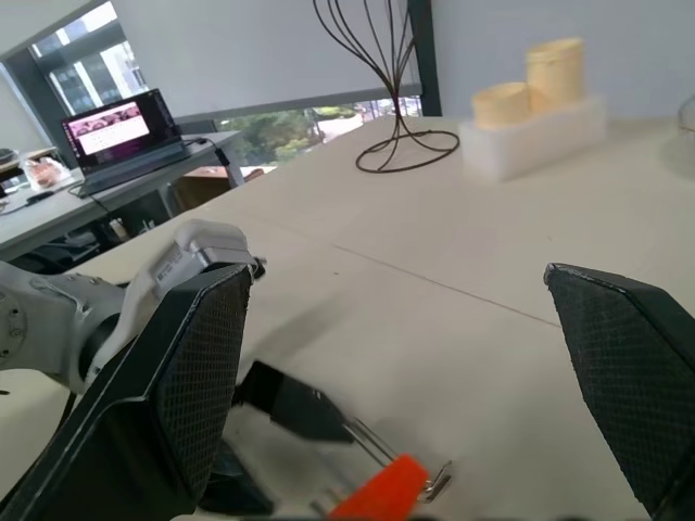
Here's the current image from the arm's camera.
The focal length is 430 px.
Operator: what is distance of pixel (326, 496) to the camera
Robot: It's roughly 21.0 cm from the lens.
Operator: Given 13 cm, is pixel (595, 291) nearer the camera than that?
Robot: yep
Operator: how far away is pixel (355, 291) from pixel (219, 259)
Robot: roughly 17.8 cm
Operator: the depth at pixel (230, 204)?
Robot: The camera is 66.6 cm from pixel (230, 204).
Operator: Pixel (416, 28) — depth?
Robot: Close to 80.8 cm.
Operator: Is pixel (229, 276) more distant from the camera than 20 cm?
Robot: nope
